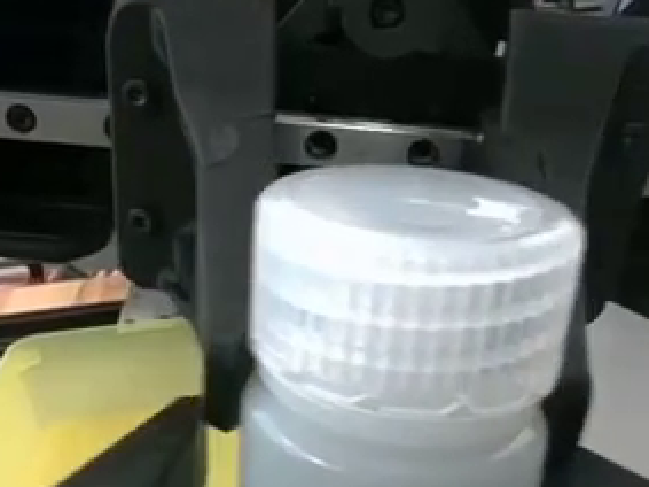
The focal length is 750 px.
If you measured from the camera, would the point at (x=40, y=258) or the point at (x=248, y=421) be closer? The point at (x=248, y=421) is nearer.
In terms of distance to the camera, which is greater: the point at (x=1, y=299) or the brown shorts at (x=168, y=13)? I can't find the brown shorts in this picture.
